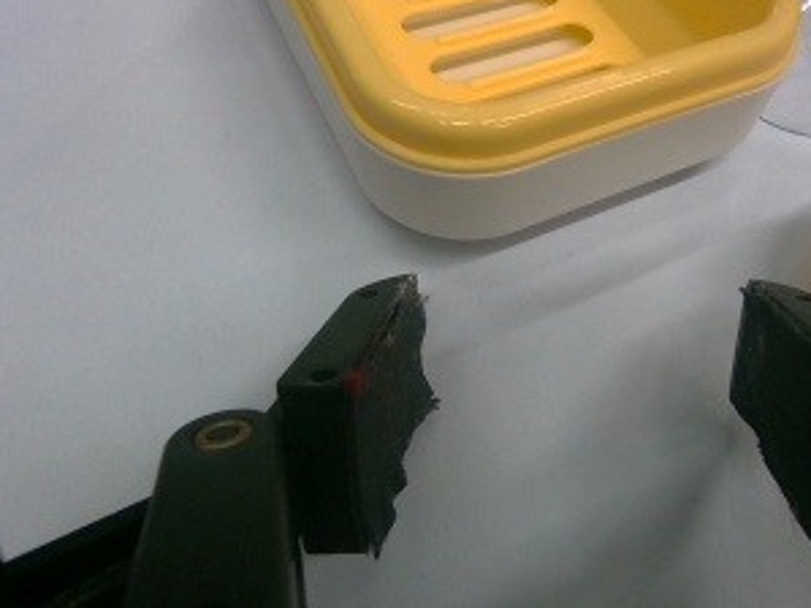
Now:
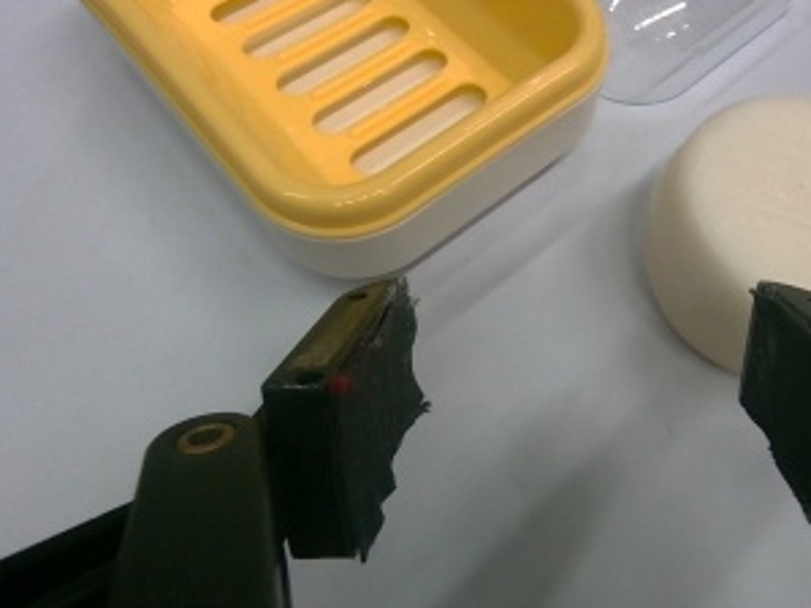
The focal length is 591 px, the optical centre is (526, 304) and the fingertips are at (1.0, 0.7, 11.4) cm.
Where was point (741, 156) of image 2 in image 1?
out of view
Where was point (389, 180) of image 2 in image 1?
[513, 111]
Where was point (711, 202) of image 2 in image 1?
out of view
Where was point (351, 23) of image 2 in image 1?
out of view
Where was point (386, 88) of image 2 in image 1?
[517, 55]
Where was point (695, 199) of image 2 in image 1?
out of view
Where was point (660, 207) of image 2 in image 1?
out of view
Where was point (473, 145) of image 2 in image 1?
[617, 102]
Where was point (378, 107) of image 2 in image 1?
[505, 66]
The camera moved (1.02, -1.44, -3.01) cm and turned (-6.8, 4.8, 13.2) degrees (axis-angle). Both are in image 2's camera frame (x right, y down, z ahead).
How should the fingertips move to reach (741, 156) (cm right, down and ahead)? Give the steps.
In image 1: out of view, so can't triangulate
Estimated depth ≈ 12.8 cm
Right of the camera = (x − centre x) × depth / focal length = (741 − 526) × 12.8 / 591 = 4.7 cm
Down from the camera = (y − centre y) × depth / focal length = (156 − 304) × 12.8 / 591 = -3.2 cm
From the fingertips = (right, down, depth) − fingertips = (4.7, -3.2, 12.8) − (1.0, 0.7, 11.4) = (3.7, -3.9, 1.4) cm
Would the fingertips close on that exact spot? no
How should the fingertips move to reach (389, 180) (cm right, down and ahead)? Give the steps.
In image 1: (513, 111)
Lens distortion: small
With the camera's turn undone = (513, 111) rotated by (6.8, -4.8, -13.2) degrees = (407, 43)
Shift in y = 43 − 180 = -137 px
Pixels from centre = 43 − 304 = -261 px
Depth = (focal length × move down − pixels from centre × move ahead) / shift = (591 × (-1.44) − (-261) × (-3.01)) / (-137) = (-851.04 − 785.61) / (-137) = -1636.65 / (-137) = 11.9 cm
Right of the camera = (x − centre x) × depth / focal length = (389 − 526) × 11.9 / 591 = -2.8 cm
Down from the camera = (y − centre y) × depth / focal length = (180 − 304) × 11.9 / 591 = -2.5 cm
From the fingertips = (right, down, depth) − fingertips = (-2.8, -2.5, 11.9) − (1.0, 0.7, 11.4) = (-3.8, -3.2, 0.5) cm
Would the fingertips close on that exact spot? no
